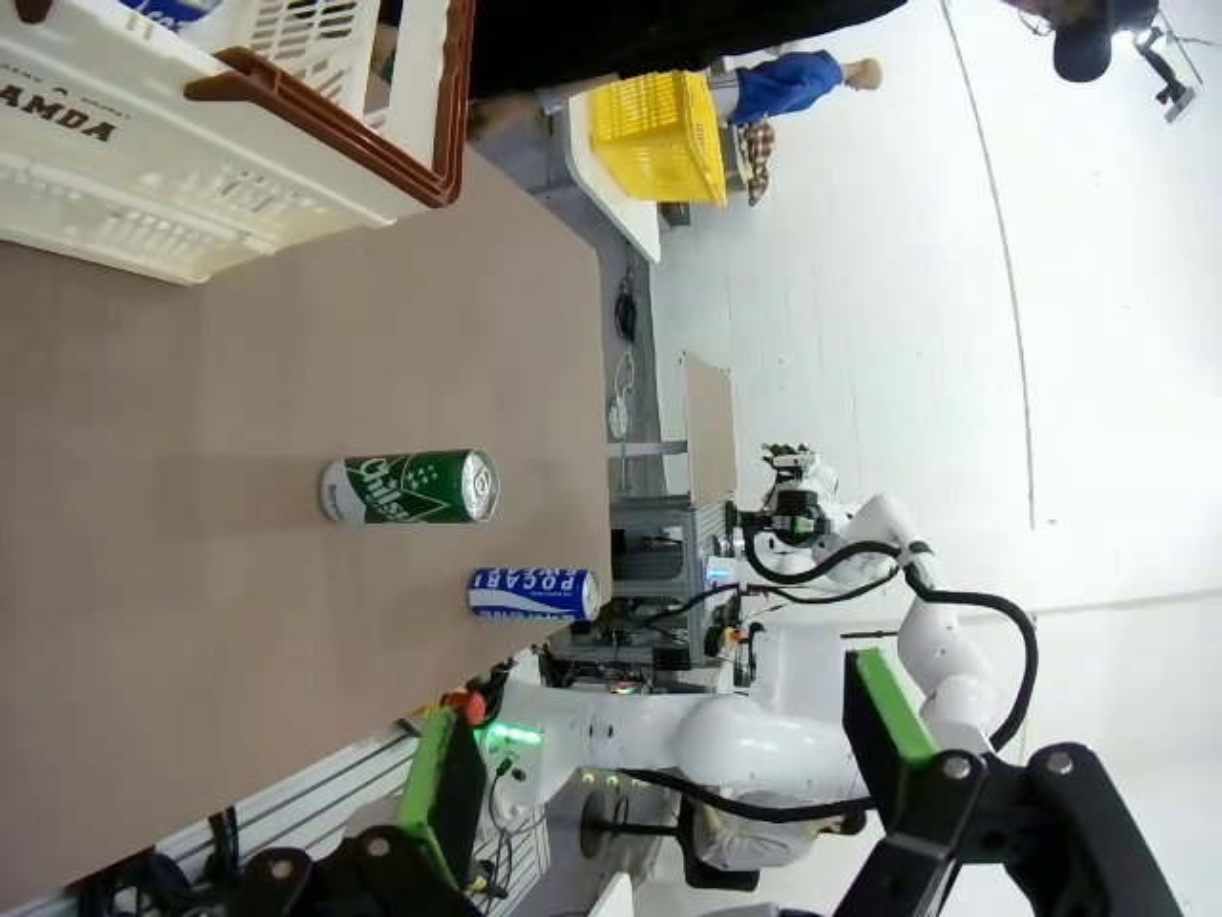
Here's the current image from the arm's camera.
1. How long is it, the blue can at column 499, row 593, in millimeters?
137 millimeters
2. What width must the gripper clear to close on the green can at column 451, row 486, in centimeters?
4.9 centimeters
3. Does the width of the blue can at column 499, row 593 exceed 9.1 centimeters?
no
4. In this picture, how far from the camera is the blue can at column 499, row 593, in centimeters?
69.7 centimeters
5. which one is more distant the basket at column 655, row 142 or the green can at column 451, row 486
the basket
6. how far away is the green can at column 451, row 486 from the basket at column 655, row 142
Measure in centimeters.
89.2 centimeters
